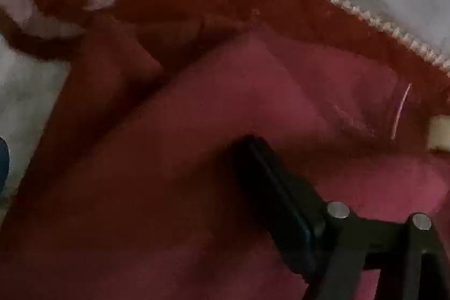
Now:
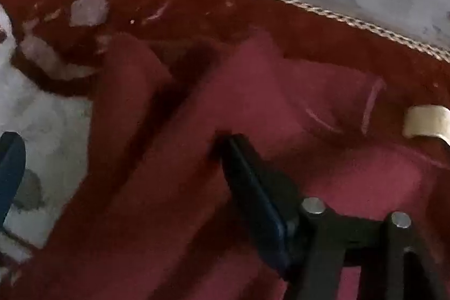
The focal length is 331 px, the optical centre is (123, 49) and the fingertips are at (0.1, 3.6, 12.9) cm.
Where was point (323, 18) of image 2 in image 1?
[343, 10]
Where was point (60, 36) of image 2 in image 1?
out of view
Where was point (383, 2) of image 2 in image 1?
[410, 3]
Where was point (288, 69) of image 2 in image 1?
[311, 60]
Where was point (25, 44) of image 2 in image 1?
out of view
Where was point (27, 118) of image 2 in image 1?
out of view
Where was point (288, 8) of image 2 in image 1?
out of view
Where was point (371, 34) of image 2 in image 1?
[391, 35]
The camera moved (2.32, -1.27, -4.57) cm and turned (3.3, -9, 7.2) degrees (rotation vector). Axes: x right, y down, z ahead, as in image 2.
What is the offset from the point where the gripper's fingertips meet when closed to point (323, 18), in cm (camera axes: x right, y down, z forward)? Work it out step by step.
Match in image 1: (343, 10)
Lens distortion: too large to triangulate
Depth by eye ≈ 19.3 cm
Right of the camera ≈ 13.4 cm
Down from the camera ≈ -2.1 cm
From the fingertips = (right, down, depth) − fingertips = (13.4, -2.1, 19.3) − (0.1, 3.6, 12.9) = (13.3, -5.7, 6.4) cm
Between the fingers? no
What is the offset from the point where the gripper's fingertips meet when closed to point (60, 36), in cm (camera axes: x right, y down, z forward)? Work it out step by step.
Match in image 1: out of view, so can't triangulate
Depth by eye ≈ 22.1 cm
Right of the camera = (x − centre x) × depth ÷ focal length = (60 − 123) × 22.1 ÷ 331 = -4.2 cm
Down from the camera = (y − centre y) × depth ÷ focal length = (36 − 49) × 22.1 ÷ 331 = -0.9 cm
From the fingertips = (right, down, depth) − fingertips = (-4.2, -0.9, 22.1) − (0.1, 3.6, 12.9) = (-4.3, -4.5, 9.2) cm
Between the fingers? no
